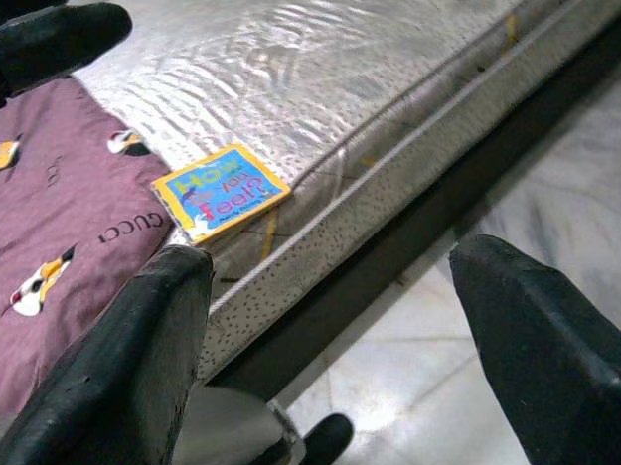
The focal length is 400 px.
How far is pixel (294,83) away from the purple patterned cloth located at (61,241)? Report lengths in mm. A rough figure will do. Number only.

485

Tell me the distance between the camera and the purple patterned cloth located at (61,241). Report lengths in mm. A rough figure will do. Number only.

634

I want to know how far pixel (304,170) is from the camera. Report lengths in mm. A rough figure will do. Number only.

615

